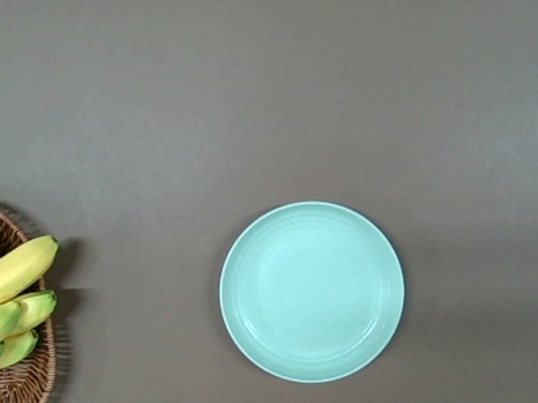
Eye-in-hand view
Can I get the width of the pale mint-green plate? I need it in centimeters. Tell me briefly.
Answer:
19.8 centimeters
